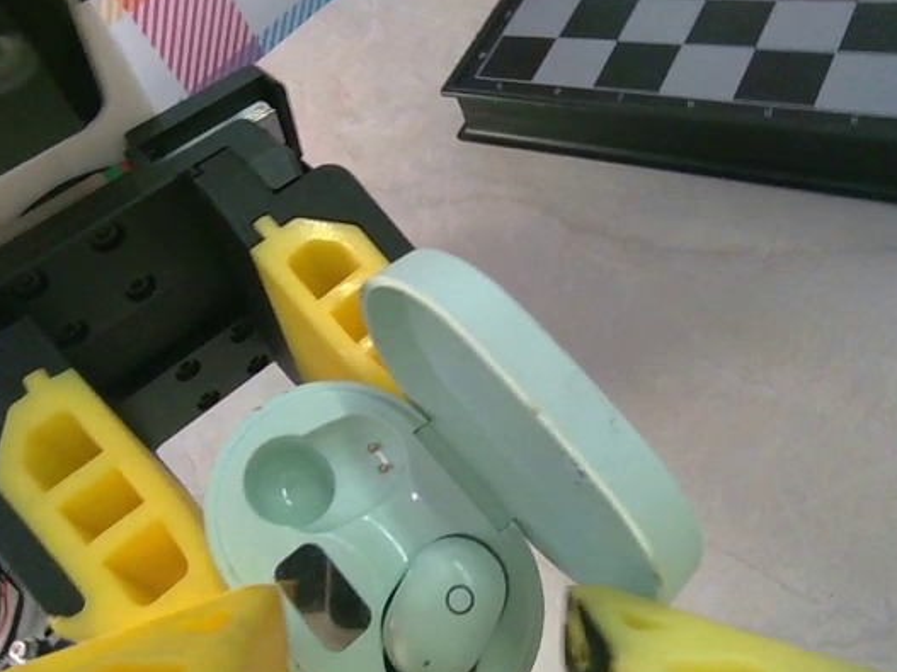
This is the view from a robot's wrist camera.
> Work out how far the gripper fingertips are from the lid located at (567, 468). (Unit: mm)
That's about 33 millimetres.
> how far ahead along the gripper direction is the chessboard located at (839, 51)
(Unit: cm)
31.8 centimetres in the pointing direction.
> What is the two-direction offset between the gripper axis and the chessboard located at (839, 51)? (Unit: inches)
You'd move 8.7 inches right and 2.7 inches up.
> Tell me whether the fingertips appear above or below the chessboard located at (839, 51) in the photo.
The fingertips appear below the chessboard located at (839, 51) in the photo.
